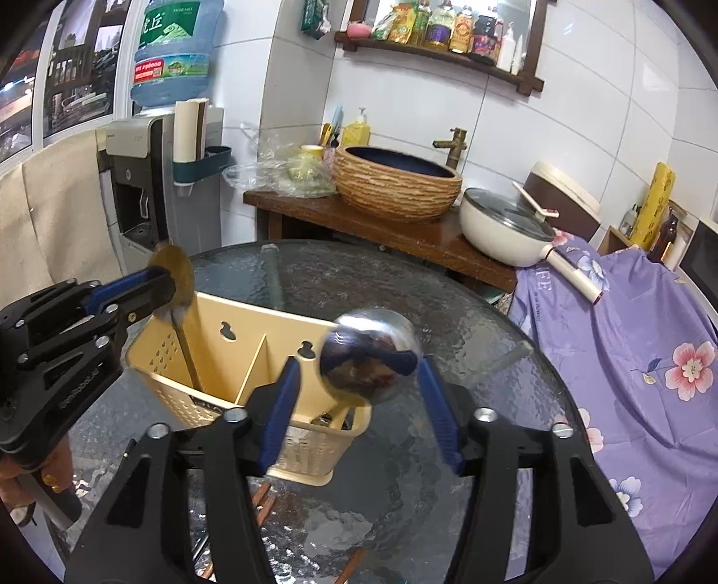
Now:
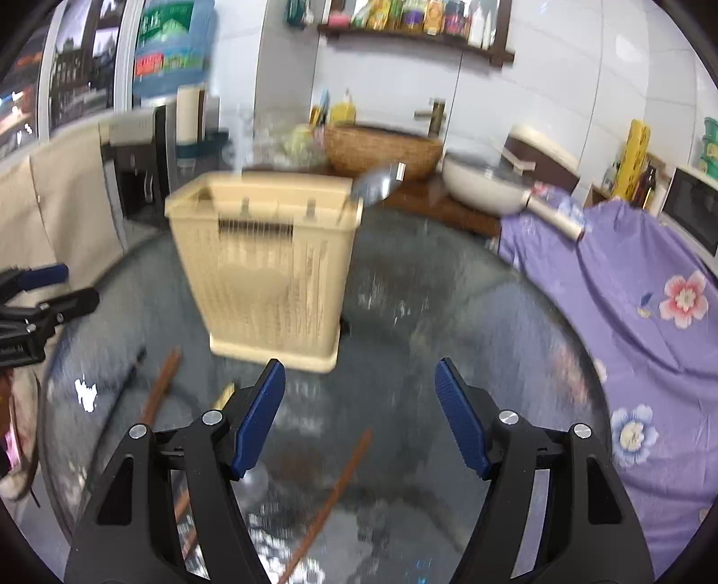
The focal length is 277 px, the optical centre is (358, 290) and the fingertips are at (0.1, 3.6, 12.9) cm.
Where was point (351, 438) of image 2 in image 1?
[344, 552]
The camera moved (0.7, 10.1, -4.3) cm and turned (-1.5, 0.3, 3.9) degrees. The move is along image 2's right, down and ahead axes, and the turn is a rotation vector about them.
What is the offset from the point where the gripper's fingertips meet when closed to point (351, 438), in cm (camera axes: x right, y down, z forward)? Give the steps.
Match in image 1: (344, 552)
Lens distortion: too large to triangulate
Depth by eye ≈ 21.0 cm
Right of the camera ≈ -0.6 cm
Down from the camera ≈ 12.6 cm
Offset = (right, down, depth) - fingertips = (-0.6, 12.6, 21.0) - (0.1, 3.6, 12.9) = (-0.7, 9.0, 8.1) cm
Is that point where the fingertips would close? no
